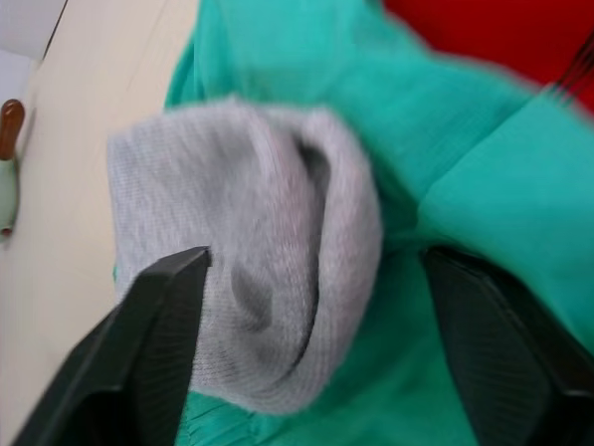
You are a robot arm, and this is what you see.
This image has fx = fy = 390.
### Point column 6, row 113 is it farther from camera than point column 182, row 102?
yes

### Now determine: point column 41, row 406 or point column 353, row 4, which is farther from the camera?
point column 353, row 4

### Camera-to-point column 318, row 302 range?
0.083 m

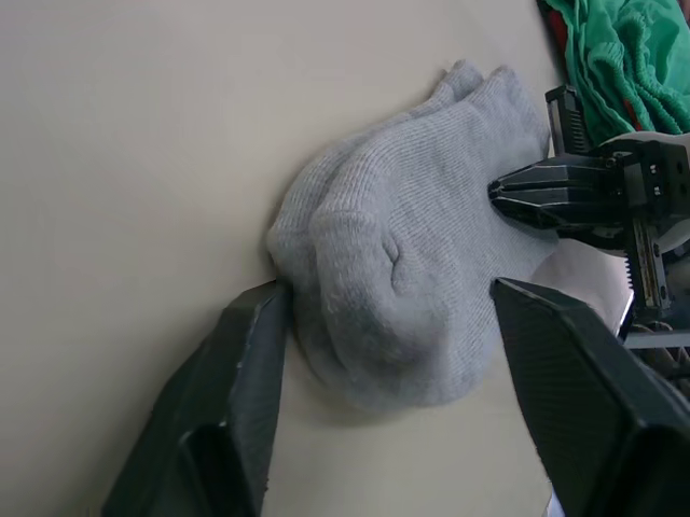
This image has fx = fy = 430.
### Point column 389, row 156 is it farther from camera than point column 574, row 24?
no

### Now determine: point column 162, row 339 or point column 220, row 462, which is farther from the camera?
point column 162, row 339

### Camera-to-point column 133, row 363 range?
0.077 m

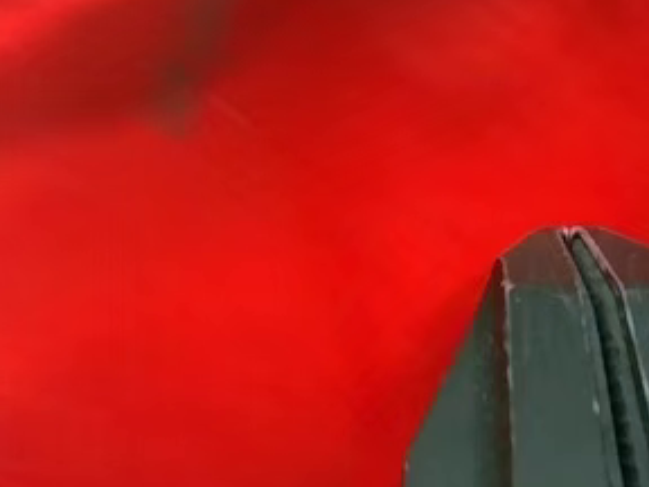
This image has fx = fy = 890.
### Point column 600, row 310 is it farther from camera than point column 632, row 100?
no

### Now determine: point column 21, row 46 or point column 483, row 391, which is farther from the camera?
point column 21, row 46

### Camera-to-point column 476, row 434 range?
0.064 m

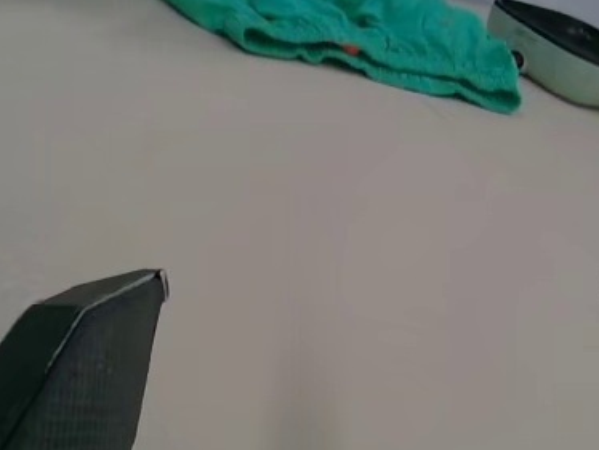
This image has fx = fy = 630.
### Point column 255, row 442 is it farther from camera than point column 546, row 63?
no

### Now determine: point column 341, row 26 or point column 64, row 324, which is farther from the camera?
point column 341, row 26

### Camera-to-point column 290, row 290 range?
0.223 m

